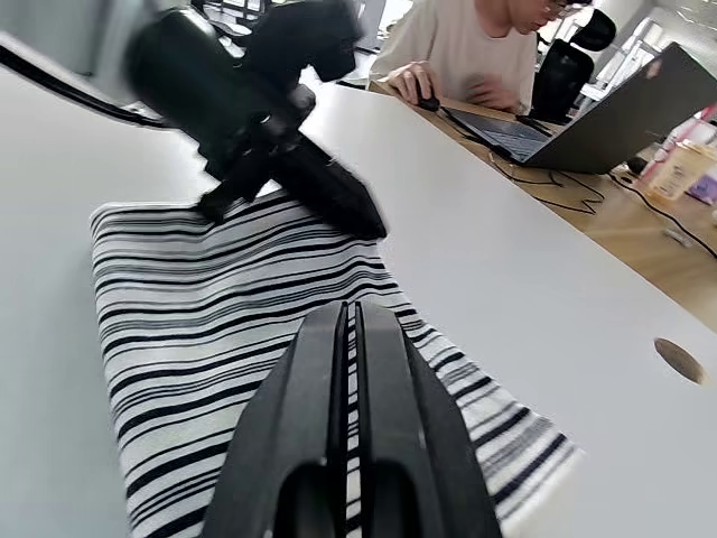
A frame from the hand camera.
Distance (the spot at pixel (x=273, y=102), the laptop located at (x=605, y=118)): 604 mm
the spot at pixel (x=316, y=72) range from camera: 199 mm
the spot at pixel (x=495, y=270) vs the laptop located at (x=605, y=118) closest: the spot at pixel (x=495, y=270)
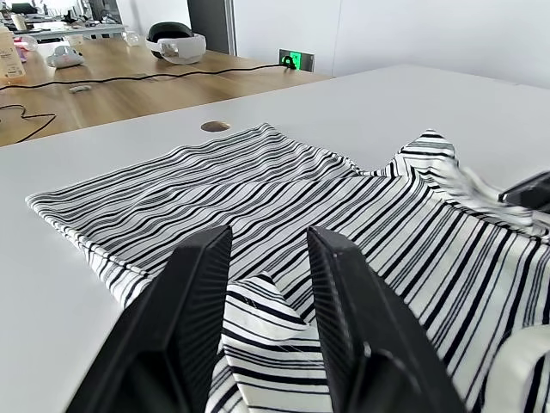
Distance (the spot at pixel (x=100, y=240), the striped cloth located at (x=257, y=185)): 157 mm
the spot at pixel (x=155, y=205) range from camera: 265 mm
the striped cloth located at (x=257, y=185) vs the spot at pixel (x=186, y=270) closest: the spot at pixel (x=186, y=270)
